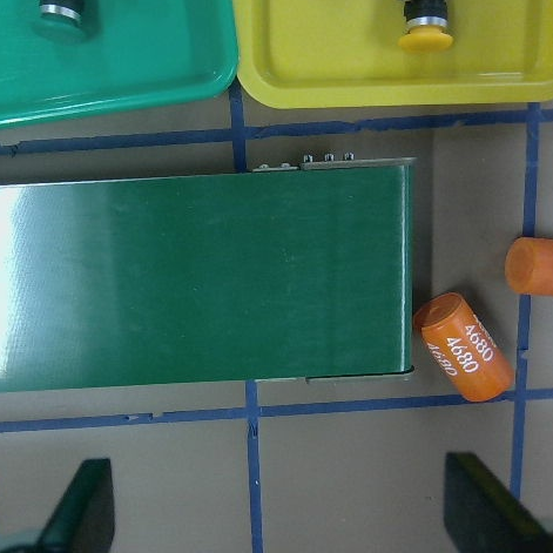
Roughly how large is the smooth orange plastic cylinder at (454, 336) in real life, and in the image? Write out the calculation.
Physical size ≈ 9.0 cm
Endpoints: (430, 302), (497, 396)
Size in pixels = √((497 - 430)² + (396 - 302)²) = 115 px
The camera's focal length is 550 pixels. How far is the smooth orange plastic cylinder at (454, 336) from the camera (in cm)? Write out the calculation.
Distance from the camera = focal length · physical size / size in pixels = 550 · 9.0 / 115 = 43.0 cm
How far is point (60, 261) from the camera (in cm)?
38.1
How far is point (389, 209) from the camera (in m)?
0.375
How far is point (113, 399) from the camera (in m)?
0.477
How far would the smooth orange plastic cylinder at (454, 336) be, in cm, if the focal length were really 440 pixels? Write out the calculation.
Distance from the camera = focal length · physical size / size in pixels = 440 · 9.0 / 115 = 34.4 cm
